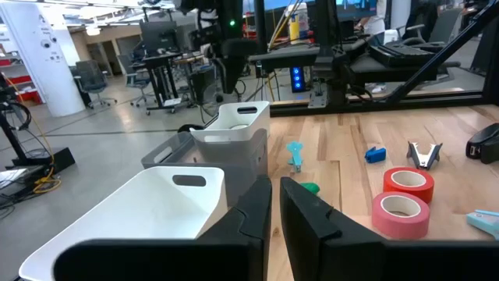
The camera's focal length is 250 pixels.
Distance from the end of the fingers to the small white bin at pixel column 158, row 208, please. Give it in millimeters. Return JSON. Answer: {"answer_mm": 363}
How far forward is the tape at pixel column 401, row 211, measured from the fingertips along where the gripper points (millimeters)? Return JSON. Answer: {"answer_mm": 181}
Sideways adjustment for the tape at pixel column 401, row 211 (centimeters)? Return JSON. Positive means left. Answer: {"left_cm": -18.4}
